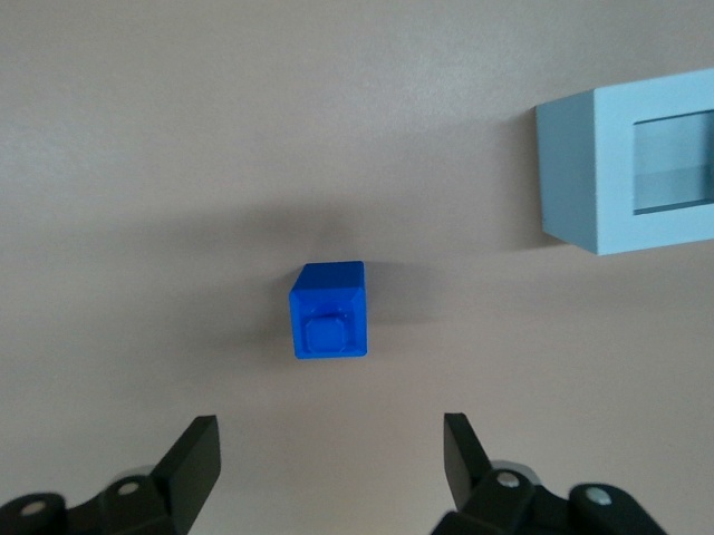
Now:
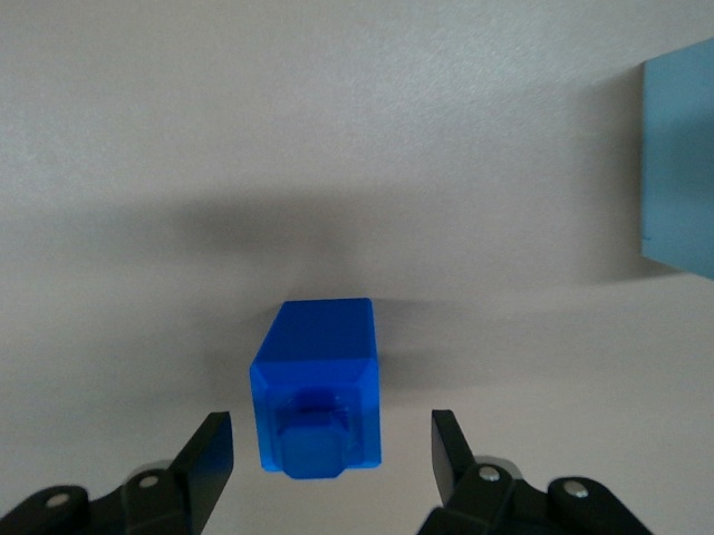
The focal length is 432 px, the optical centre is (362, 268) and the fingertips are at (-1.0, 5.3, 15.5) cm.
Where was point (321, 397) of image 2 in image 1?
[331, 308]
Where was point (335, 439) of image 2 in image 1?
[338, 328]
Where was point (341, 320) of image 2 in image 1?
[343, 270]
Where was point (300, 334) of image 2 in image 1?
[318, 279]
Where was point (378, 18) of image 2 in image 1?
[365, 80]
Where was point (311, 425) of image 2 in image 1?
[325, 320]
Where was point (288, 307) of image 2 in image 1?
[308, 266]
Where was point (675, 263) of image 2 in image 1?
[564, 238]
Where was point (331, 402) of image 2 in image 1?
[336, 311]
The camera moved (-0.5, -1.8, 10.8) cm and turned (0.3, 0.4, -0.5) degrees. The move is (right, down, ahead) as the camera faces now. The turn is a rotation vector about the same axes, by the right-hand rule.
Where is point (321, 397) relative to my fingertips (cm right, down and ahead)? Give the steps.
In image 1: (331, 308)
Lens distortion: small
Corrected for the turn = (331, 308) rotated by (-0.3, -0.4, 0.5) degrees = (328, 310)
Parallax in y = 310 − 397 = -87 px
Pixels from centre = 310 − 268 = 42 px
Depth = (focal length × move down − pixels from centre × move ahead) ÷ parallax = (432 × (-1.8) − 42 × 10.8) ÷ (-87) = (-777.6 − 453.6) ÷ (-87) = -1231.2 ÷ (-87) = 14.2 cm
Right of the camera = (x − centre x) × depth ÷ focal length = (321 − 362) × 14.2 ÷ 432 = -1.3 cm
Down from the camera = (y − centre y) × depth ÷ focal length = (397 − 268) × 14.2 ÷ 432 = 4.2 cm
Offset = (right, down, depth) − fingertips = (-1.3, 4.2, 14.2) − (-1.0, 5.3, 15.5) = (-0.3, -1.1, -1.3) cm
If I closed now, would that point be between the fingertips? maybe
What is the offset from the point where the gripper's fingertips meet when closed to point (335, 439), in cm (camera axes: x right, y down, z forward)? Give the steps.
In image 1: (338, 328)
Lens distortion: small
Corrected for the turn = (338, 328) rotated by (-0.3, -0.4, 0.5) degrees = (334, 330)
Parallax in y = 330 − 439 = -109 px
Pixels from centre = 330 − 268 = 62 px
Depth = (focal length × move down − pixels from centre × move ahead) ÷ parallax = (432 × (-1.8) − 62 × 10.8) ÷ (-109) = (-777.6 − 669.6) ÷ (-109) = -1447.2 ÷ (-109) = 13.3 cm
Right of the camera = (x − centre x) × depth ÷ focal length = (335 − 362) × 13.3 ÷ 432 = -0.8 cm
Down from the camera = (y − centre y) × depth ÷ focal length = (439 − 268) × 13.3 ÷ 432 = 5.3 cm
Offset = (right, down, depth) − fingertips = (-0.8, 5.3, 13.3) − (-1.0, 5.3, 15.5) = (0.2, 0.0, -2.2) cm
If I closed now, would that point be between the fingertips? yes
